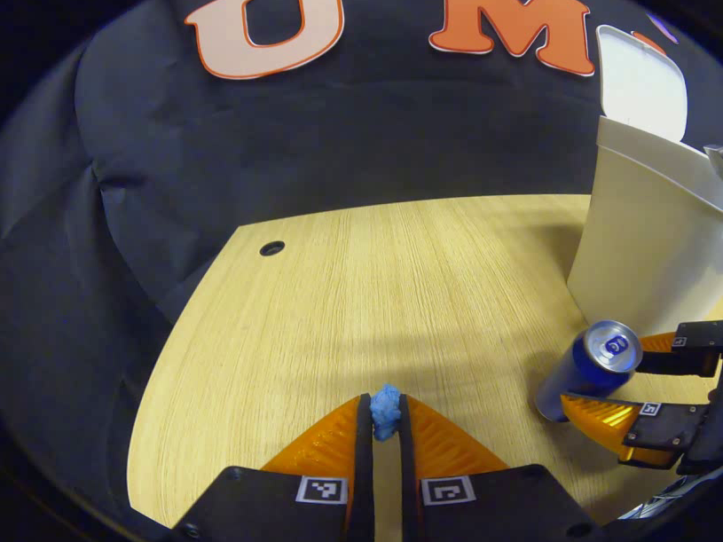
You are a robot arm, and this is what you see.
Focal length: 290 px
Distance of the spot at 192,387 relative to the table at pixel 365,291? 27.3 centimetres.
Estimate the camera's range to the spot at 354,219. 53.4 centimetres.
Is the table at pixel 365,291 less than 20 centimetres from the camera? No.
